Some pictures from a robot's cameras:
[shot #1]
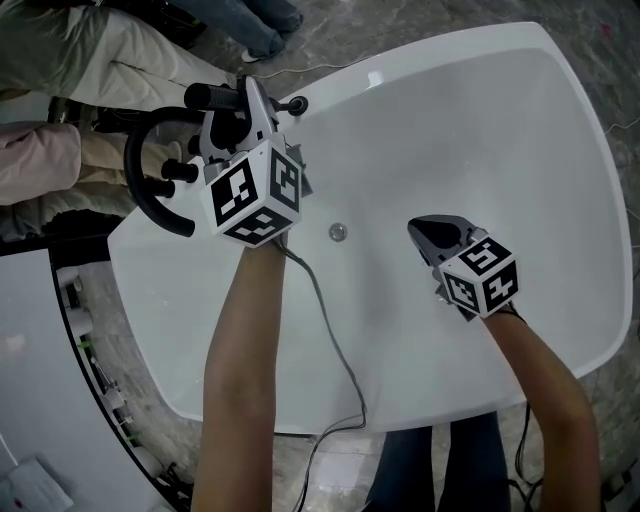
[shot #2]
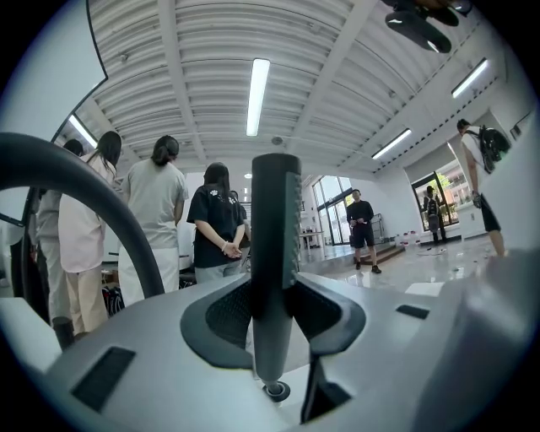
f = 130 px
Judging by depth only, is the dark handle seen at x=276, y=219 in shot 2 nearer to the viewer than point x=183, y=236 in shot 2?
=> yes
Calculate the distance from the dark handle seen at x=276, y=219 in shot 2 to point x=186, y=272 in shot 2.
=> 10 feet
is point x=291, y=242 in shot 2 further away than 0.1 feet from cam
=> yes
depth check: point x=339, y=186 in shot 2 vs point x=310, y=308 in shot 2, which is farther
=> point x=339, y=186 in shot 2
